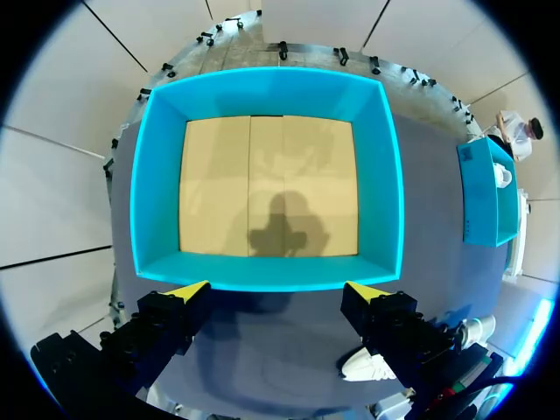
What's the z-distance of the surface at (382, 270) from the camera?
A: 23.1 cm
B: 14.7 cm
A
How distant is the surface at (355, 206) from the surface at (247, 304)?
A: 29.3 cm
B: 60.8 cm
A
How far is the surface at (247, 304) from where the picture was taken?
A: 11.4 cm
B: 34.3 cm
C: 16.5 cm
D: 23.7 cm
B
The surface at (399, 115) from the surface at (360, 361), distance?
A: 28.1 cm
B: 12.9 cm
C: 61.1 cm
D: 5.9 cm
C
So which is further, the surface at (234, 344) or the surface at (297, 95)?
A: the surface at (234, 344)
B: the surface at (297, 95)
A
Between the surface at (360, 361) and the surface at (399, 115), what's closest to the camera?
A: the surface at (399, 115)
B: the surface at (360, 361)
B
